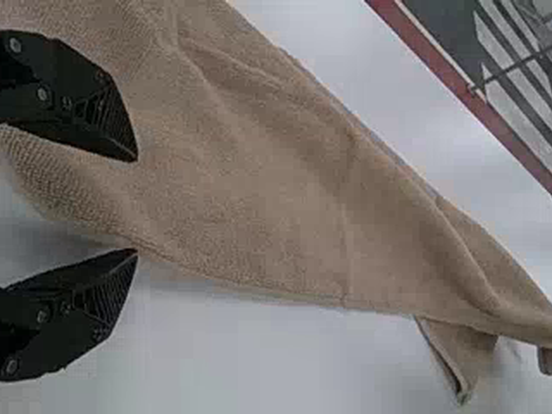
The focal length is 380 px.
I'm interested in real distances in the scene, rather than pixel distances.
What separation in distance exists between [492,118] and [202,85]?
12.353 ft

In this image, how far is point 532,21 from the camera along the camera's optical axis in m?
6.21

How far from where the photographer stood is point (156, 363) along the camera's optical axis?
197 millimetres

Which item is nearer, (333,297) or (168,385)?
(168,385)

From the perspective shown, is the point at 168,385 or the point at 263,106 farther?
the point at 263,106

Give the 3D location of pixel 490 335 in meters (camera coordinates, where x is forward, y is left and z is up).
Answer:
(0.393, -0.224, -0.134)

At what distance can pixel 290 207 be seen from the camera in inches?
11.45

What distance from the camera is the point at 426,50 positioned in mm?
2891

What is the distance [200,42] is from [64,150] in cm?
13.5

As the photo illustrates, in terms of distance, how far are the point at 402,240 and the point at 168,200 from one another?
218 mm

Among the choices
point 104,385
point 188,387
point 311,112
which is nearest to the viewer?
point 104,385

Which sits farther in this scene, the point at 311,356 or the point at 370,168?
the point at 370,168

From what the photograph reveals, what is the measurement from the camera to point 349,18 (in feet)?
1.52

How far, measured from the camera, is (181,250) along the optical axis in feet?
0.73

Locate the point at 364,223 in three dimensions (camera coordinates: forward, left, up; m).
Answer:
(0.332, -0.078, -0.014)

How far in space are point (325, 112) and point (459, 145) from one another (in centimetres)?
33.2

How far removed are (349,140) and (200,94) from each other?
0.13 meters

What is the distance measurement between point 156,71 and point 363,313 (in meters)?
0.24

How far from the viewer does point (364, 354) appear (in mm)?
297

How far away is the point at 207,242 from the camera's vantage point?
23.5 cm

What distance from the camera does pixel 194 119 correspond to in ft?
0.84

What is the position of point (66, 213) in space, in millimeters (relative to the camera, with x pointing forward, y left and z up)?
(189, 108, -3)

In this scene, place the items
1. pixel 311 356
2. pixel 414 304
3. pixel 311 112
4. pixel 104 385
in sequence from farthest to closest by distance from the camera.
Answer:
pixel 414 304, pixel 311 112, pixel 311 356, pixel 104 385
